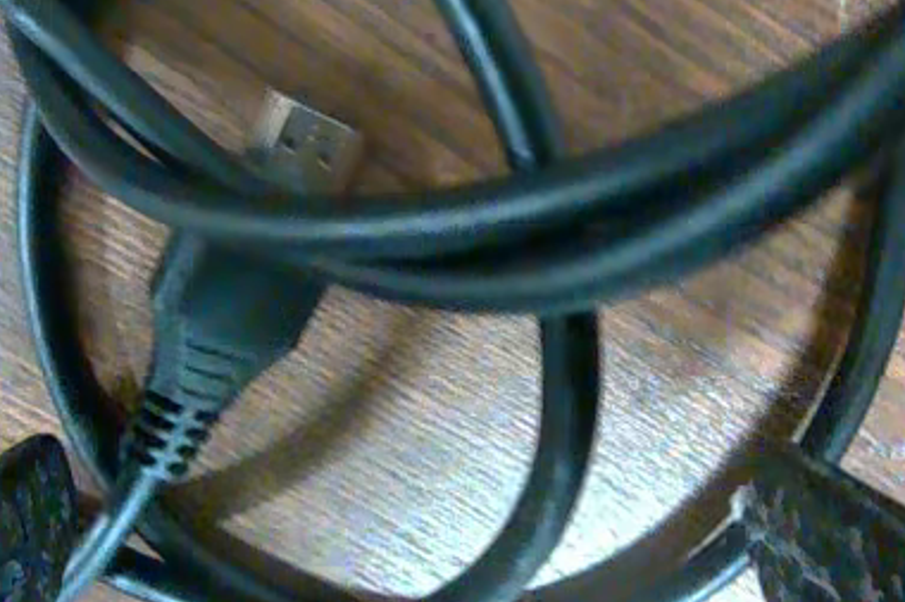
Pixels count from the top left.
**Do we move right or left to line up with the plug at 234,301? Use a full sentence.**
To bring the tool in line with the plug at 234,301, nudge it left.

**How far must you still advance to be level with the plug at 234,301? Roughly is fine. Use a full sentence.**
The forward offset of the plug at 234,301 from the gripper's fingertips along the gripper's pointing direction is 1 cm.

